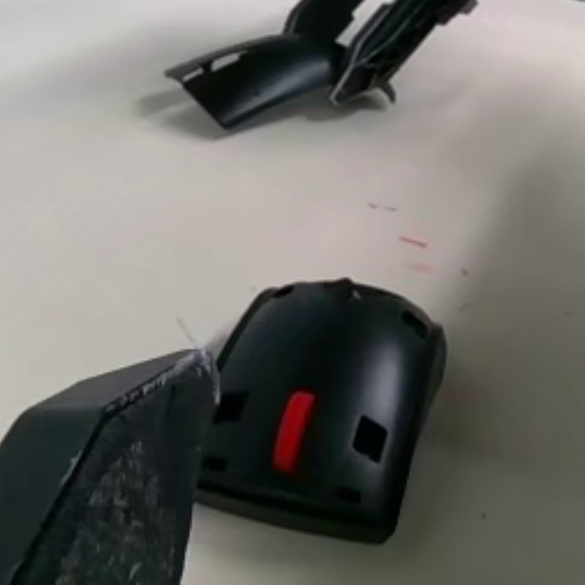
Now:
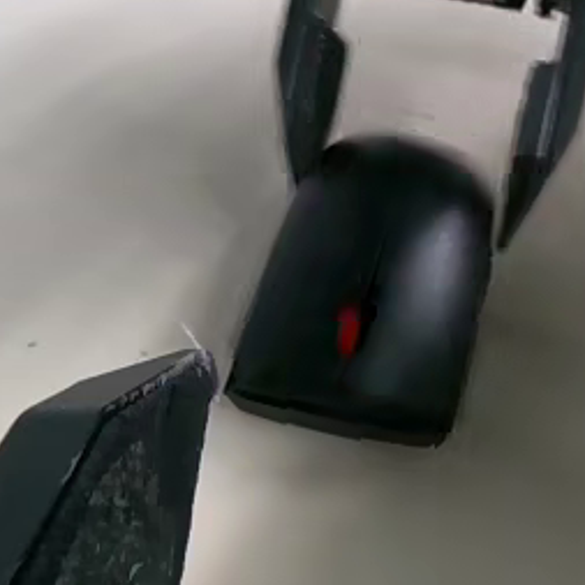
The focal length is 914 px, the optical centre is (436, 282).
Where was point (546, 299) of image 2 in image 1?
[502, 385]
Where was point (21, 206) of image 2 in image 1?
out of view
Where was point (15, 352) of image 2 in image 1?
out of view
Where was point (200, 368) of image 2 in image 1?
on the gripper
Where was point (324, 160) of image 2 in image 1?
moved
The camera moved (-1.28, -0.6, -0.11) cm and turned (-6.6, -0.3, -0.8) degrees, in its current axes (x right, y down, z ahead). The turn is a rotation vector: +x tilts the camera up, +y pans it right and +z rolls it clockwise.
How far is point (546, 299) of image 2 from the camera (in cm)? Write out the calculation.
Same point in image 1: (502, 385)
Lens distortion: small
Without the rotation = (502, 385) rotated by (6.6, 0.3, 0.8) degrees = (506, 280)
Disparity in x = 506 - 546 = -40 px
Pixels from centre = 506 - 436 = 70 px
Depth = (focal length × move right - pixels from centre × move ahead) / disparity = (914 × (-1.28) - 70 × (-0.11)) / (-40) = (-1169.92 - (-7.7)) / (-40) = -1162.22 / (-40) = 29.1 cm
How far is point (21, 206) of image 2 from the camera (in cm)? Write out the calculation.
Same point in image 1: out of view, so can't triangulate
Depth by eye ≈ 28.6 cm
